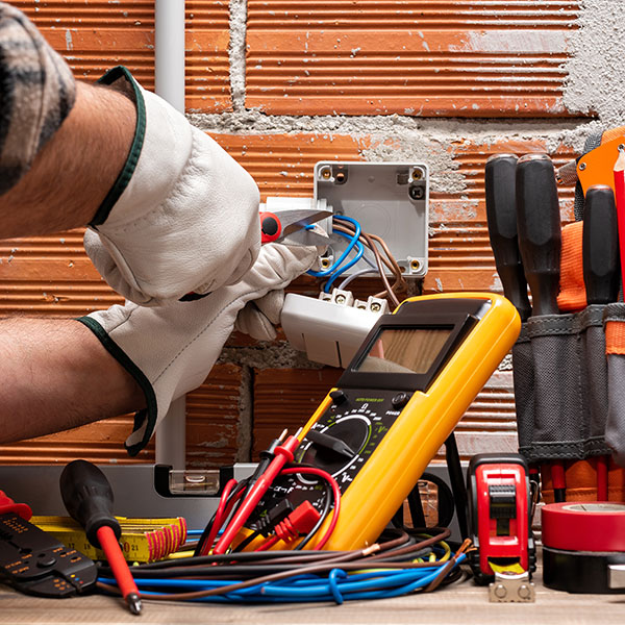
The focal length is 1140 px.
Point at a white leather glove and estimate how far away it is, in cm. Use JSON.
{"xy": [172, 209], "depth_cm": 76.3}
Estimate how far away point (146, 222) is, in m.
0.753
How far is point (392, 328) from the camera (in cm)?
87.5
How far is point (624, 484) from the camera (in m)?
0.848
